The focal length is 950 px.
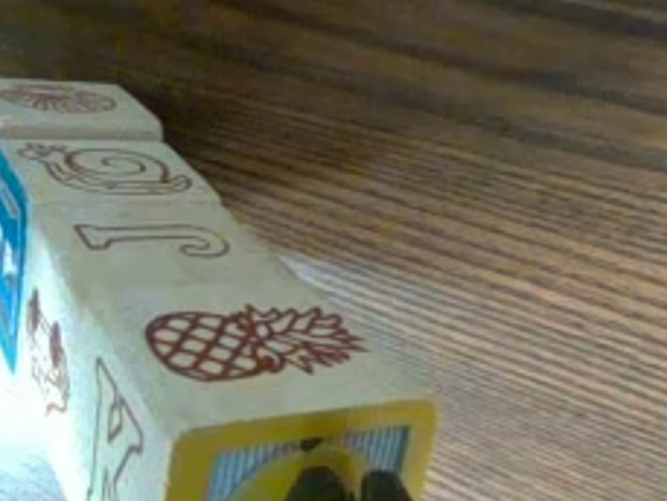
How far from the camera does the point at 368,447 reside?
0.100 m

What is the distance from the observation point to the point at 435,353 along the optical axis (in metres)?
0.168

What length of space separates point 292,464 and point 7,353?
6.4 centimetres

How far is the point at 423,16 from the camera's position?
15.5 cm

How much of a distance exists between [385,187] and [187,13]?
0.179 ft

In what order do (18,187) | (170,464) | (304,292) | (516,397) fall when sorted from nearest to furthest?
(170,464) → (304,292) → (18,187) → (516,397)

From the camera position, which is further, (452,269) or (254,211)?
(254,211)

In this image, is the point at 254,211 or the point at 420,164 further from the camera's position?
the point at 254,211

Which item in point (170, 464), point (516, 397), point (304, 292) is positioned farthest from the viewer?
point (516, 397)

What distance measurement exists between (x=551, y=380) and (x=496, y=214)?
0.029 metres

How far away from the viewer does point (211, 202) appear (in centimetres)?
14.1

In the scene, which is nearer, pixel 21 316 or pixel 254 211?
pixel 21 316

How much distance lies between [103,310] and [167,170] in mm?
47

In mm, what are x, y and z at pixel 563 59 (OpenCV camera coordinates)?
(36, -30, 144)

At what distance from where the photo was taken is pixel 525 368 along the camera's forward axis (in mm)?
159

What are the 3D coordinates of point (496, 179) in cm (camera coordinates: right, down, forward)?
(2.7, -1.2, 15.5)

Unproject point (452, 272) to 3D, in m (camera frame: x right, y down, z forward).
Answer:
(0.020, 0.003, 0.163)

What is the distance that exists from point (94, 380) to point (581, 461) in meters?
0.086

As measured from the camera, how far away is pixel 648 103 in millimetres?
139

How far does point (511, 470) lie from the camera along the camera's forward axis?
165mm

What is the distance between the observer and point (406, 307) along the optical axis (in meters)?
0.169

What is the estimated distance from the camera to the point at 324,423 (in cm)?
9.7
